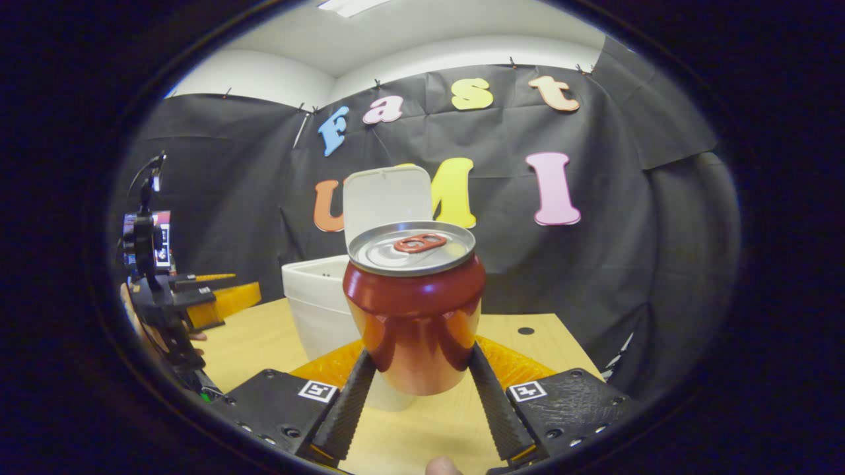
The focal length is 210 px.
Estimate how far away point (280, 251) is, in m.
1.04
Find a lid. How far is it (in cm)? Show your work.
Location: (409, 248)
Opposite edges: (349, 253), (475, 243)
Size in the image = sqrt((475 - 349)**2 + (253 - 243)**2) = 126 px
Real size ~ 5.3 cm
Distance from the camera = focal length * real size / size in the image = 210 * 5.3 / 126 = 8.8 cm
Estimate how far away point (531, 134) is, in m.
0.61
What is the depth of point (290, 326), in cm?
55.1
